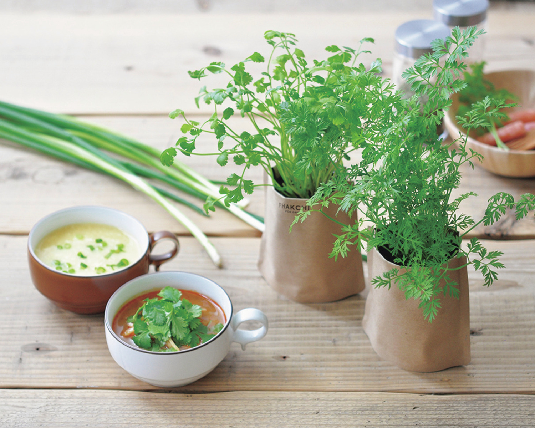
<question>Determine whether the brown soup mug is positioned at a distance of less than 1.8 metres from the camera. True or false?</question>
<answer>true</answer>
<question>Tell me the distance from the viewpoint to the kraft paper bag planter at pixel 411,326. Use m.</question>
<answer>0.848 metres</answer>
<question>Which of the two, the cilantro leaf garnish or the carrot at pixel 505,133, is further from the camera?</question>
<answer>the carrot</answer>
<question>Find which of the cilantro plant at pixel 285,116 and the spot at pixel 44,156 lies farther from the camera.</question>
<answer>the spot at pixel 44,156</answer>
